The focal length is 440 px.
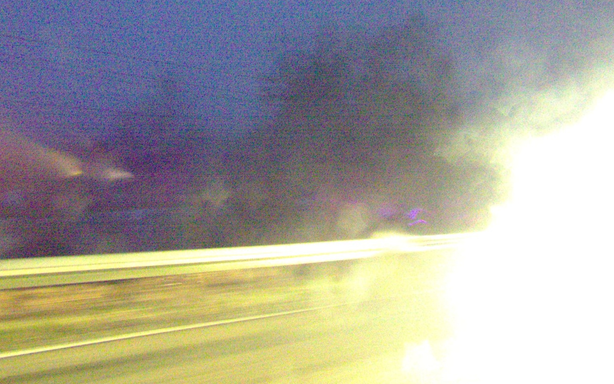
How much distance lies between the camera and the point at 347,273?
7.56 meters

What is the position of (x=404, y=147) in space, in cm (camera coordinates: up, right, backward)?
(359, 810, -3696)

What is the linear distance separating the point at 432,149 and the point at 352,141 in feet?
35.2

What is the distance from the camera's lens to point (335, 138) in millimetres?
33008

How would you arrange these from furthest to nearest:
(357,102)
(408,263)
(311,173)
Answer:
(311,173)
(357,102)
(408,263)

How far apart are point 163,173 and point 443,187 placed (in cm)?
2131

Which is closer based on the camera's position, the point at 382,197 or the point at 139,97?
the point at 139,97

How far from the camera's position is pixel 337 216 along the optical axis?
3049 centimetres

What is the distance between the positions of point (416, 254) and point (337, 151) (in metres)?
24.4

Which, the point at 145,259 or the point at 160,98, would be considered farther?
the point at 160,98

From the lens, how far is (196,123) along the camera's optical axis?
24.3 meters

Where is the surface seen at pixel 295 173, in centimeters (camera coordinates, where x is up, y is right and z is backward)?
(141, -91, -3379)

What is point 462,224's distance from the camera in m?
9.30

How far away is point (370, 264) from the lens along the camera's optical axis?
7.74m

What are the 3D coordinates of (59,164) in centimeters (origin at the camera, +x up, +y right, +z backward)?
(134, -1279, -2161)

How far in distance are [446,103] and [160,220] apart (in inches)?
1121

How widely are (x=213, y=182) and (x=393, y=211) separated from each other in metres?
19.3

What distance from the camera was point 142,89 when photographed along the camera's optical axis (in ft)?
79.5

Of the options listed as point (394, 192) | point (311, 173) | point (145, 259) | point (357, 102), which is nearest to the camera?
point (145, 259)

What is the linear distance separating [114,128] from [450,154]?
23.9m

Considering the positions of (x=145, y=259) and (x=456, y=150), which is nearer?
(x=145, y=259)

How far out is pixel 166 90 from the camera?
2523 cm

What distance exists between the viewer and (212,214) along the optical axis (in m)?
23.7
